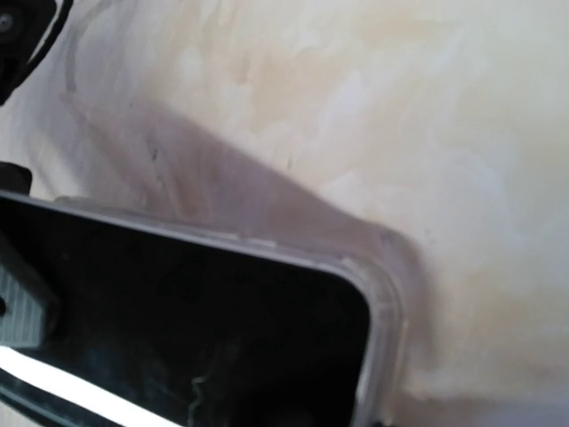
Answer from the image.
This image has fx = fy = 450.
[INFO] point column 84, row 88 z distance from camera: 24.1 cm
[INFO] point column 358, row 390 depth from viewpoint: 9.0 cm
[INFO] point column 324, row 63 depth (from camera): 11.7 cm
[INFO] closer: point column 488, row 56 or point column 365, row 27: point column 488, row 56
